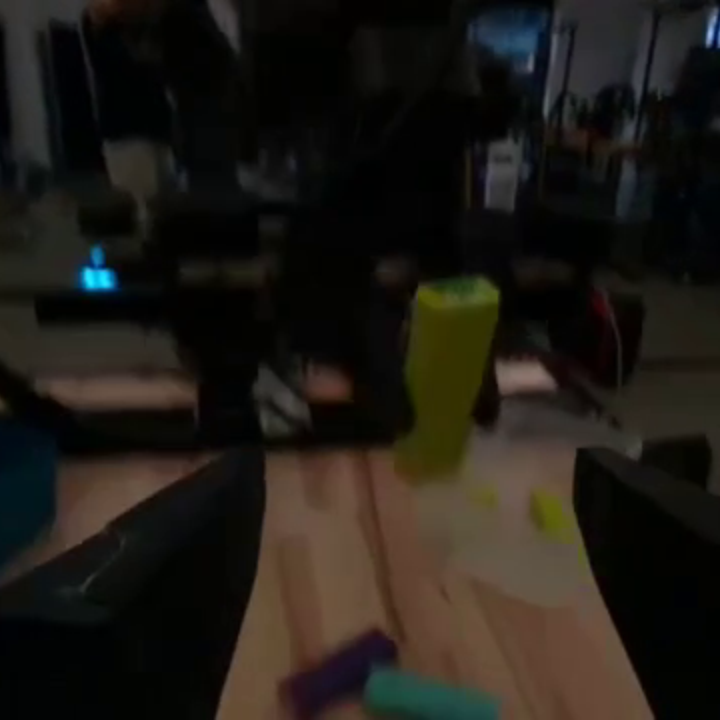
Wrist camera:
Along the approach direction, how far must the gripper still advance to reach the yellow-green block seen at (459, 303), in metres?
0.125 metres
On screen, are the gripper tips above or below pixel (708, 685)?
Above
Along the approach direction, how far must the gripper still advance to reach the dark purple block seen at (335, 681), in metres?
0.195 metres
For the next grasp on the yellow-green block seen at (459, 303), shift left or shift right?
Right
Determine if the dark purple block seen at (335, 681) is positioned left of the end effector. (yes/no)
Yes
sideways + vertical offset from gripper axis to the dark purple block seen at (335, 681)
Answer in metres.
Left by 0.025 metres and down by 0.252 metres
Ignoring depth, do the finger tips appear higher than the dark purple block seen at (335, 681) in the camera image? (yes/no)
Yes
